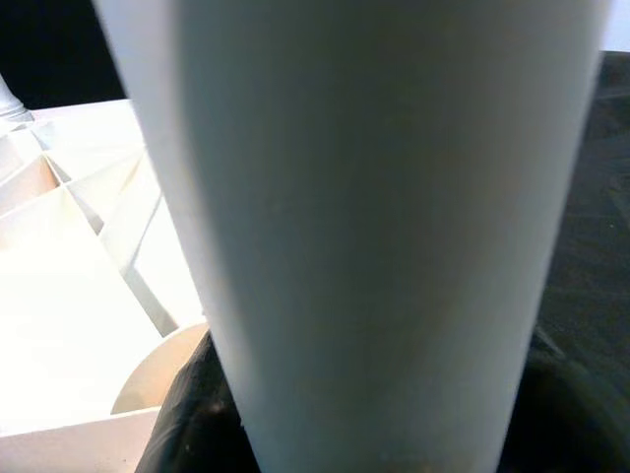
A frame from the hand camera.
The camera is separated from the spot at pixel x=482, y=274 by 0.051 m.
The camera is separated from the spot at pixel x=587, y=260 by 0.272 m.
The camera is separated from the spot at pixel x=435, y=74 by 0.040 m.
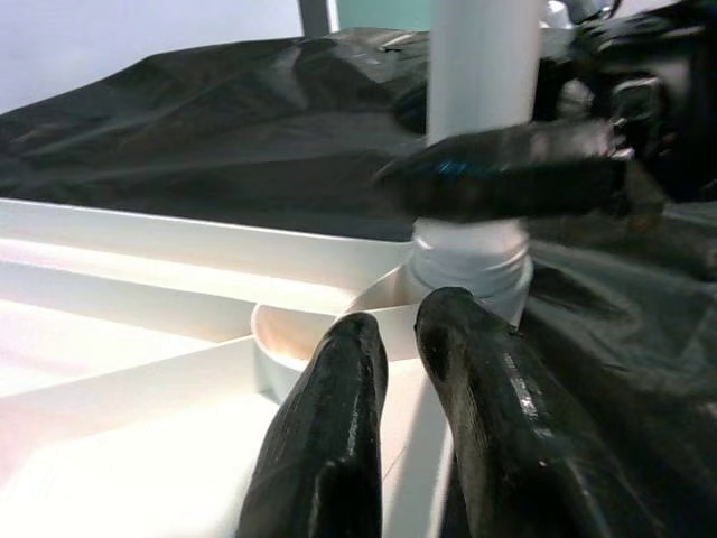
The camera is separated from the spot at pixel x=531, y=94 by 0.152 m.
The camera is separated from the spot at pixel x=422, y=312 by 0.098 m.
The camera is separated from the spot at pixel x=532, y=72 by 0.147 m.
